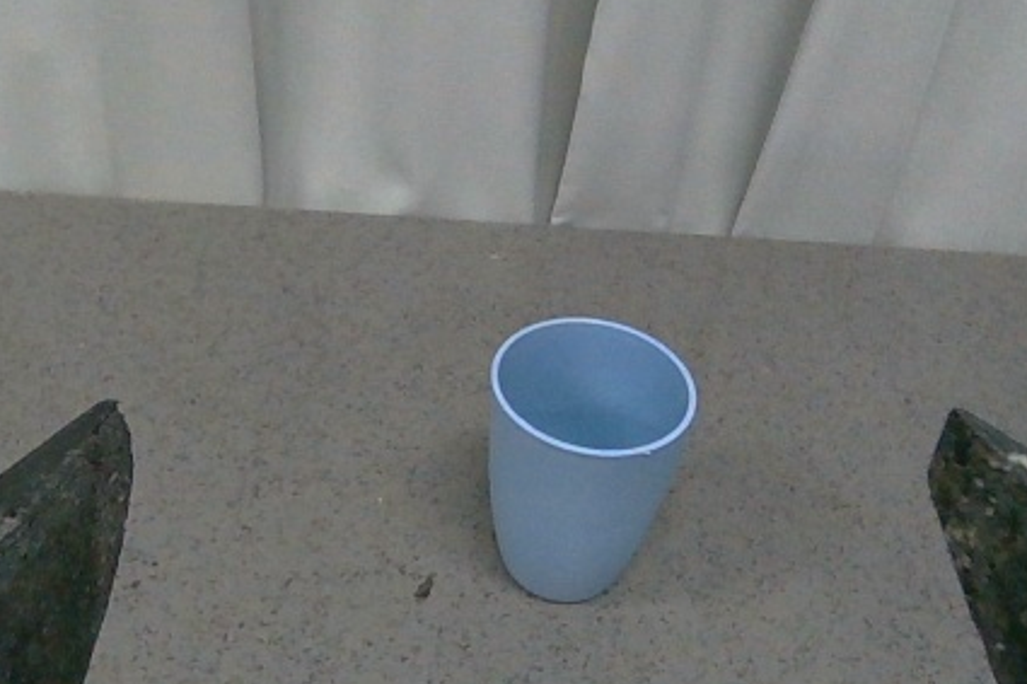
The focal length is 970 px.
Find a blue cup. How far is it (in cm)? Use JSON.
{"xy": [588, 455], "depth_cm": 34.3}
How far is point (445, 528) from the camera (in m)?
0.45
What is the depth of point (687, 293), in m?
0.62
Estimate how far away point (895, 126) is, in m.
0.62
